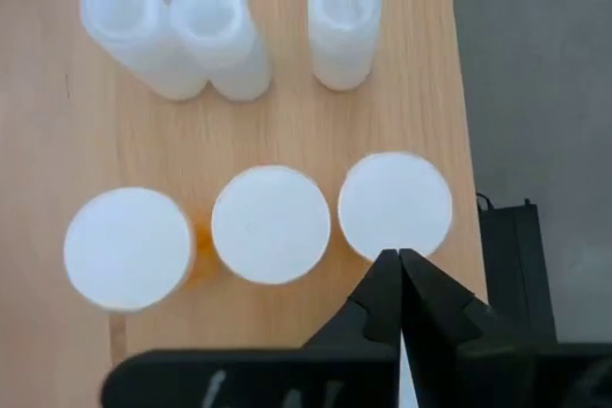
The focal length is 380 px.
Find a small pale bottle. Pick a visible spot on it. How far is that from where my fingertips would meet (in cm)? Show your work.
Where the fingertips would meet: at (397, 275), depth ≈ 10.9 cm
Small pale bottle: at (213, 22), depth ≈ 15.3 cm
Ahead = object depth - fingertip depth = 15.3 - 10.9 = 4.4 cm
Right of the fingertips ≈ -7.0 cm
Down from the fingertips ≈ -9.5 cm
Straight-line distance = √(ahead² + right² + down²) = √(4.4² + (-7.0)² + (-9.5)²) = 12.6 cm
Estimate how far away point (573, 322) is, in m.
1.171
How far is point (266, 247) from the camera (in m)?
0.139
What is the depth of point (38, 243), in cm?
33.1
